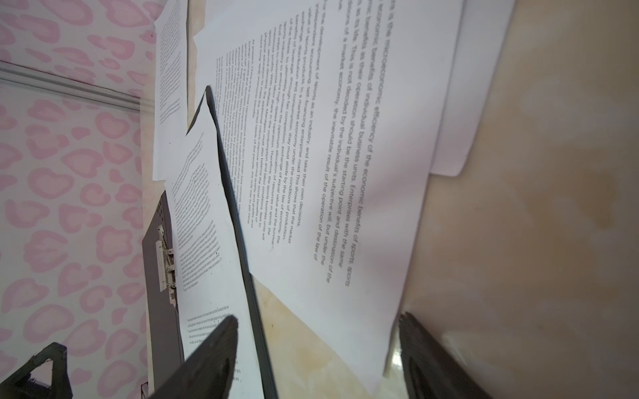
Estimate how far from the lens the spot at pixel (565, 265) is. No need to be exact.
I'd estimate 6 cm.
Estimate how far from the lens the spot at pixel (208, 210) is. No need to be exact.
I'd estimate 25 cm.
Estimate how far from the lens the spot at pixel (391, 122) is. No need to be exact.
I'd estimate 10 cm.
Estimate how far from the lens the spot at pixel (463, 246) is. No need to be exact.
I'd estimate 8 cm.
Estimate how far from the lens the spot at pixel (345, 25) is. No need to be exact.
I'd estimate 12 cm.
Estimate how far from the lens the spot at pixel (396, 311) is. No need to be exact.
I'd estimate 10 cm.
